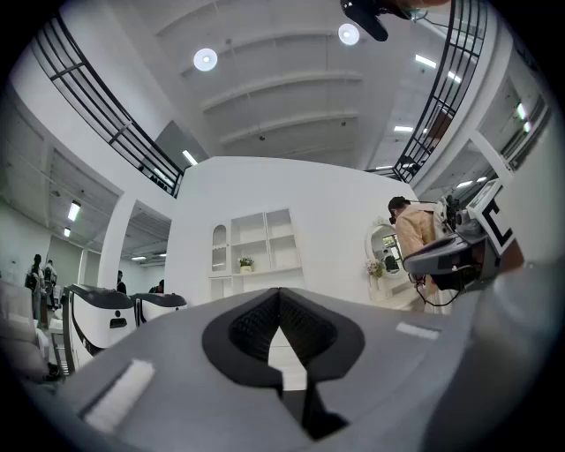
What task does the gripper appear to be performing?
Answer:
No clear task is evident; the gripper appears to be empty.
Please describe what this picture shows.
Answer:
A fisheye view shows a black gripper above a grey surface in a bright white hall, with a shelving unit against the far wall, a person in a light-coloured top beside some equipment on the right, and black-railed upper levels overhead.
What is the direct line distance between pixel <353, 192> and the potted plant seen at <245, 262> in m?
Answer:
~1.61 m
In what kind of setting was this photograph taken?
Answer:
It was taken in a large, white indoor space with a high ceiling and railed upper levels.
